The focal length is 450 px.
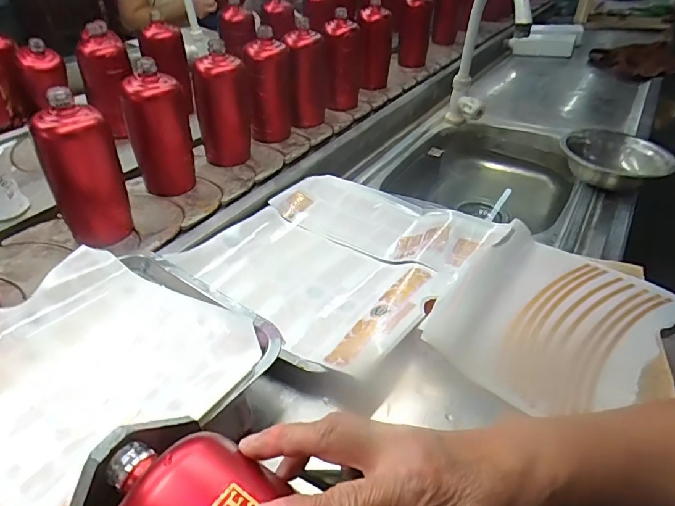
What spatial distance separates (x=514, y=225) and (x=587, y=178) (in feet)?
0.748

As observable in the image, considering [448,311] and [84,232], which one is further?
[84,232]

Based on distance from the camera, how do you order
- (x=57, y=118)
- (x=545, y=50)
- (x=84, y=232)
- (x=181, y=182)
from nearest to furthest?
(x=57, y=118) → (x=84, y=232) → (x=181, y=182) → (x=545, y=50)

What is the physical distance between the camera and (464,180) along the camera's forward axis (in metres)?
0.920

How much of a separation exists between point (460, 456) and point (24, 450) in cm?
32.3

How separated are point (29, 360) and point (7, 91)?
0.711 m

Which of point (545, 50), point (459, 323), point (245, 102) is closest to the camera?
point (459, 323)

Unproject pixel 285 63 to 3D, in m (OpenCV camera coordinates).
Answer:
(-0.096, -0.348, 0.828)

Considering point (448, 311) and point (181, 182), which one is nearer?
point (448, 311)

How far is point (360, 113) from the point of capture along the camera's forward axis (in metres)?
0.960

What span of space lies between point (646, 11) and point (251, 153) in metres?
1.266

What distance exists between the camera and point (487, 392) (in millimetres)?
420

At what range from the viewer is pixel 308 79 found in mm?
945

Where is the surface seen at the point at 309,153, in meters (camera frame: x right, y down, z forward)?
(-0.050, -0.177, 0.809)

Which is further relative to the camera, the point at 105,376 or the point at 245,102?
the point at 245,102

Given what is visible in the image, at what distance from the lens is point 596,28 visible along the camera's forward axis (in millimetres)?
1329

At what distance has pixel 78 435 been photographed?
353 millimetres

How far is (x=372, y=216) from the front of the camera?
26.51 inches

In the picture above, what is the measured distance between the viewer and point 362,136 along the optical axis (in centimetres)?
87.9

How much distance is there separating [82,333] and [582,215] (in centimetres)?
65.4

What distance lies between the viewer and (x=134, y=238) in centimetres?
60.6

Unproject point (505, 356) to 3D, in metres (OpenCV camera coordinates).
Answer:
(0.165, 0.102, 0.444)

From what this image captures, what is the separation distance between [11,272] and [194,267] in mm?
219
